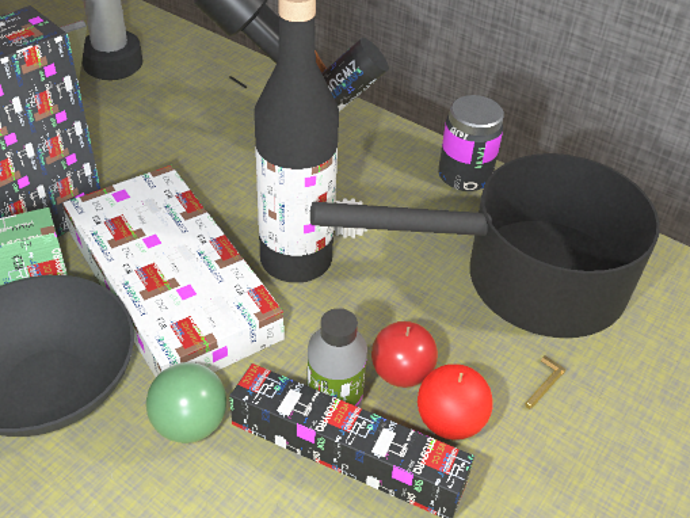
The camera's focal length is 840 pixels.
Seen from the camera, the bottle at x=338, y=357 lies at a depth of 68.4 cm.
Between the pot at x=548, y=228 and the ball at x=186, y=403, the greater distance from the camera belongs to the pot.
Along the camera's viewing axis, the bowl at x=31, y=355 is 77.3 cm out.
